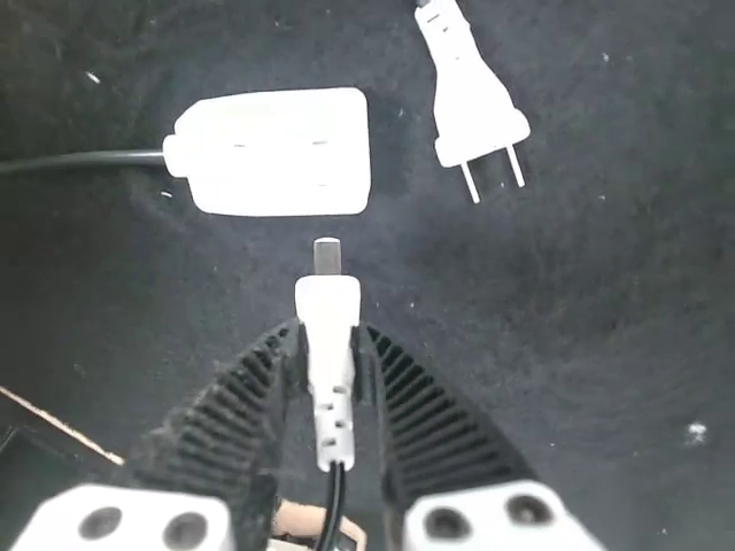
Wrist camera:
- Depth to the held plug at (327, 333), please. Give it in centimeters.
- 12.6 cm
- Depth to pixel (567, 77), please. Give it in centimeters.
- 13.8 cm
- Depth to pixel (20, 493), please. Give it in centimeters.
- 22.8 cm
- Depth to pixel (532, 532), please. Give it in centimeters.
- 7.2 cm
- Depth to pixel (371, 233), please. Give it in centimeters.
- 16.6 cm
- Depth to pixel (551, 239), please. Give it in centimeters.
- 16.3 cm
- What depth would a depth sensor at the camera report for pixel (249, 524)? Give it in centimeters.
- 8.2 cm
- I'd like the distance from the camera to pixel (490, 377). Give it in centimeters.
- 19.5 cm
